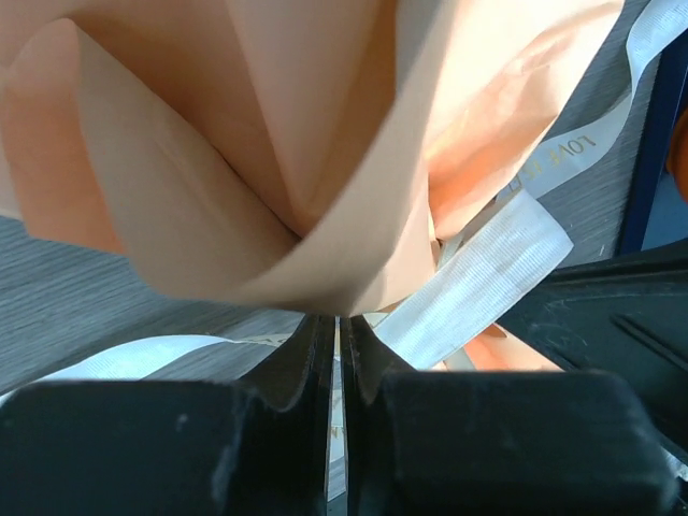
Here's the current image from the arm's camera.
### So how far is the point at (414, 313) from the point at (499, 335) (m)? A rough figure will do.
0.06 m.

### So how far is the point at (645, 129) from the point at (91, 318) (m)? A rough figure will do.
0.33 m.

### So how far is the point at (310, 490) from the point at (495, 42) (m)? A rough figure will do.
0.09 m.

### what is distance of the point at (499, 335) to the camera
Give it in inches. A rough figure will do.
7 in.

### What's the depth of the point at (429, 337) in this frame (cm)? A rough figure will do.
15 cm.

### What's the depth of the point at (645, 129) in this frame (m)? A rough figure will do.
0.27 m.

